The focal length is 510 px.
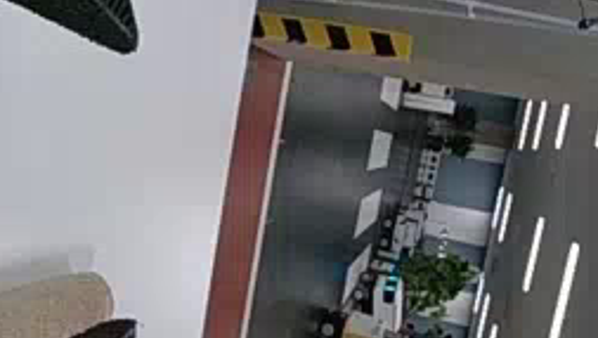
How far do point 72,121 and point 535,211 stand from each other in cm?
936.5

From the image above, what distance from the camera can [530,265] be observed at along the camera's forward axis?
7936mm

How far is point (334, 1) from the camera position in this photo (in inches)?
78.68

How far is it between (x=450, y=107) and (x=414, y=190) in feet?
15.45

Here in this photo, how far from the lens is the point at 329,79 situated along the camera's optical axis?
13.537 ft

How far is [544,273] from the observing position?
7.07 metres

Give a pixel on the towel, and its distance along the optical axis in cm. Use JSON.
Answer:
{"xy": [20, 322], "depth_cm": 31.3}

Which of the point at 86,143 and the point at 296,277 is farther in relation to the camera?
the point at 296,277

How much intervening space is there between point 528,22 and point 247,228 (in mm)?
1899

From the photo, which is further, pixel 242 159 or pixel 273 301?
pixel 273 301

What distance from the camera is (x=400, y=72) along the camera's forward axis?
249.5cm

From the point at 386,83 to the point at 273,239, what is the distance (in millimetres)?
4005

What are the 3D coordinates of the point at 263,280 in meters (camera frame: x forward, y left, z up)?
(3.525, 0.236, -0.762)

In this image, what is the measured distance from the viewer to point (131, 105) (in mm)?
398

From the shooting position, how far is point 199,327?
0.59 meters

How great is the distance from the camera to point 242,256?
308.8cm

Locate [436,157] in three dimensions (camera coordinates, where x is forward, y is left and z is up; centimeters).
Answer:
(1320.4, -360.9, 31.2)
